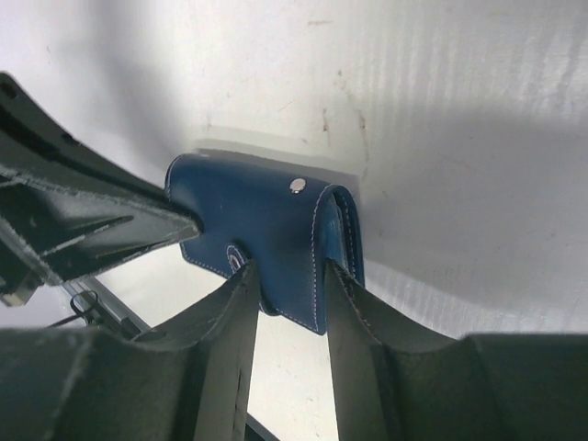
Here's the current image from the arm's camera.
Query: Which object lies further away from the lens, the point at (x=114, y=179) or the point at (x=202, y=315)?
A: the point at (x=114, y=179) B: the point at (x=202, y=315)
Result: A
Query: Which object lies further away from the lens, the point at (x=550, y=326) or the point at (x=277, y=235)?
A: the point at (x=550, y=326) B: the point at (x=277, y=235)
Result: B
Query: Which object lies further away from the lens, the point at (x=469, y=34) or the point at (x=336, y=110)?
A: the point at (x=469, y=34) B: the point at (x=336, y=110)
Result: B
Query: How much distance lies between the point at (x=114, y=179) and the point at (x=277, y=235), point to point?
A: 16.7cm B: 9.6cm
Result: B
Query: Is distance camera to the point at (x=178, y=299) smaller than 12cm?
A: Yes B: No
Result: B
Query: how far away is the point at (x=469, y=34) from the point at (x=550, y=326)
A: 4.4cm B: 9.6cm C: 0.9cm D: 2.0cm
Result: B
